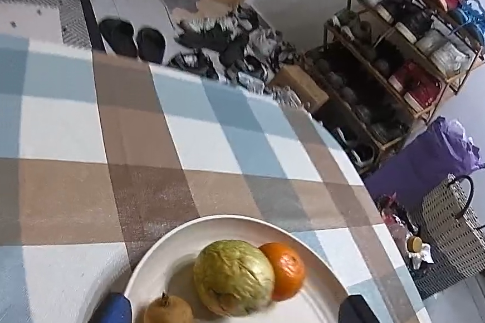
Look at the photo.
- Any idea how wide the green fruit seen at (233, 276) is? (Unit: millimeters) Tell me briefly.
- About 51 mm, judging by the image.
- checking depth order, the orange seen at (289, 269) or the green fruit seen at (233, 276) nearer the camera? Tell me briefly.
- The green fruit, it seems.
- distance the orange seen at (289, 269) and the green fruit seen at (233, 276)
(Unit: millimeters) Tell me briefly.
- About 63 mm.
- Along the viewing direction, how far away is the brown fruit seen at (168, 321)? (Unit: millimeters) Tell me briefly.
- I'd say 183 mm.
